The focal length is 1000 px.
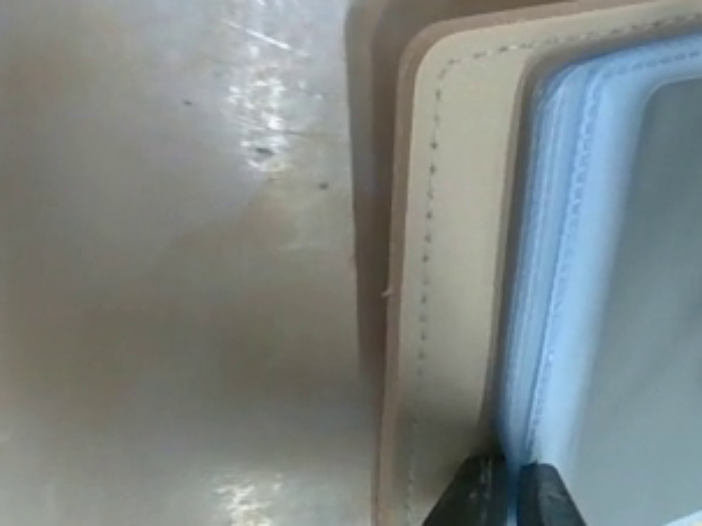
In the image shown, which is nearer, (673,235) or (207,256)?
(207,256)

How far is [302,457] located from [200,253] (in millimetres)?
35

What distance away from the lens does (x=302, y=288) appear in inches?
4.67

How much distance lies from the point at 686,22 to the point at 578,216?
0.089 ft

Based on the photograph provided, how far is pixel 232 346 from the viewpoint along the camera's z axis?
0.118 meters

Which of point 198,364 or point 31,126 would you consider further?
point 198,364

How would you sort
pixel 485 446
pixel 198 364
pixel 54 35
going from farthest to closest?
1. pixel 485 446
2. pixel 198 364
3. pixel 54 35

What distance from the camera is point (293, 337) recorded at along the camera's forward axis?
0.121 m

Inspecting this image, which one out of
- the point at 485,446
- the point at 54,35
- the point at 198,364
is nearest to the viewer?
the point at 54,35

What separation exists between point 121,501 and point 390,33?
63mm

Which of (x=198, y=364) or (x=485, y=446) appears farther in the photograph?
(x=485, y=446)

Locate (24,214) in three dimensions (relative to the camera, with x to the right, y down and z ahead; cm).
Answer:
(-3.0, -0.4, 10.0)

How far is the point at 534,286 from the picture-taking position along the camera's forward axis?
5.08 inches

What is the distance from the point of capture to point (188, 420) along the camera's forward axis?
121 mm

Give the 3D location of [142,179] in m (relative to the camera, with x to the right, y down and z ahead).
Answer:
(-0.020, -0.008, 0.103)

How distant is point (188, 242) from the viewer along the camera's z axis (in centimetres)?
10.9

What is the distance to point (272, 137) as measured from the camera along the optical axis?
10.7 cm

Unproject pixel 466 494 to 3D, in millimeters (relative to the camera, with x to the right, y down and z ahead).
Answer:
(14, 29, 121)

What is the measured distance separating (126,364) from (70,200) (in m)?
0.021

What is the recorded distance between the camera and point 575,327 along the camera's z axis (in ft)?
0.447

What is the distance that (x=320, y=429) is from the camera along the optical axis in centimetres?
13.1

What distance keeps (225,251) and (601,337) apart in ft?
0.187

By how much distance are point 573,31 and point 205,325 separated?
5.3cm
